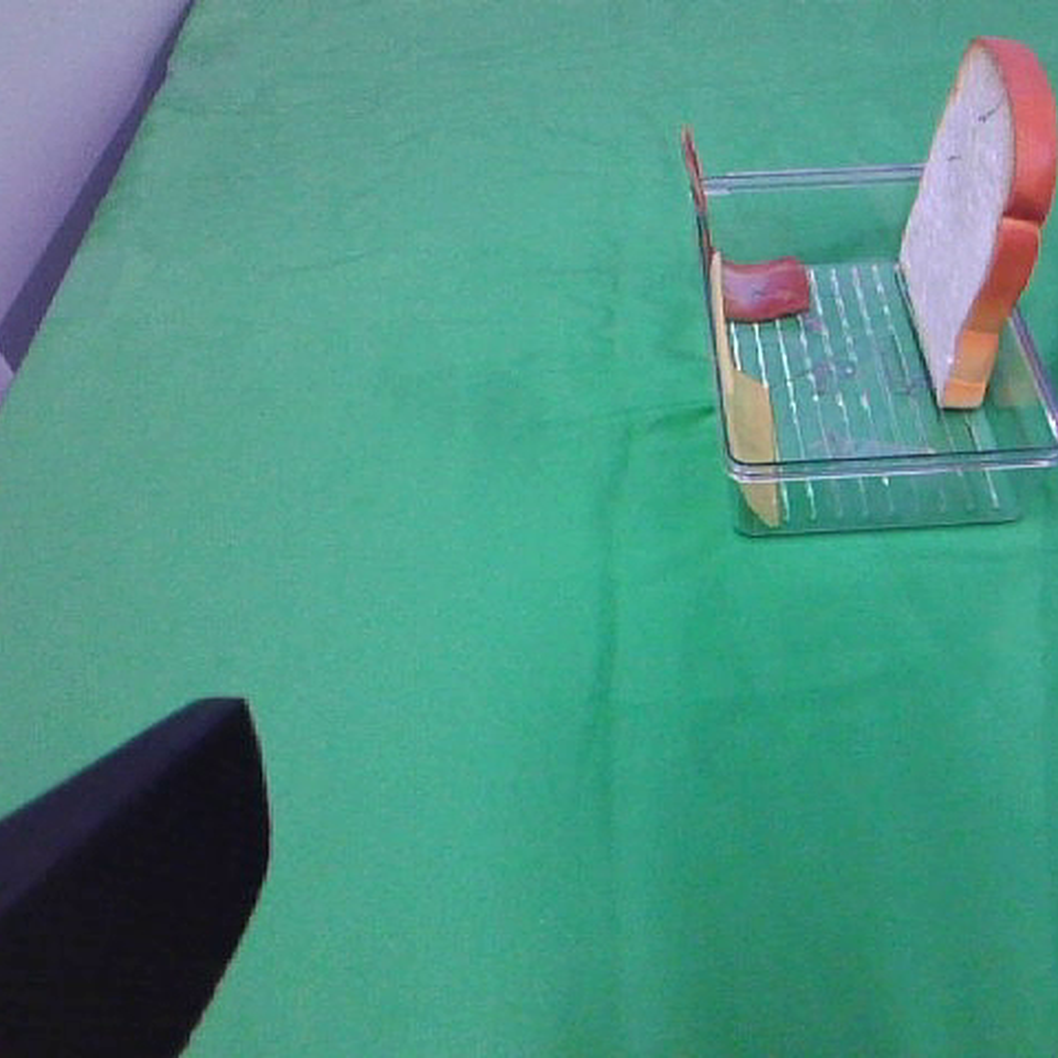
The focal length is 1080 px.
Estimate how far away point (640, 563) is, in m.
0.437
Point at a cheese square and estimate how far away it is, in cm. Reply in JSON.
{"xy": [754, 433], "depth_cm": 46.8}
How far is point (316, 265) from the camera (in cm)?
55.6
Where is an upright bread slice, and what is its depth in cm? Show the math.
Pixel: (984, 208)
Opposite edges: (930, 384), (1027, 49)
Span in pixels = √((1027 − 930)² + (384 − 49)²) = 349 px
Physical span ≈ 14.3 cm
Depth = focal length × physical span / span in pixels = 1080 × 14.3 / 349 = 44.3 cm
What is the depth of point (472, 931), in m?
0.345
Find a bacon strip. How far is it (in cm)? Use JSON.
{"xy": [763, 287], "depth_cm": 52.8}
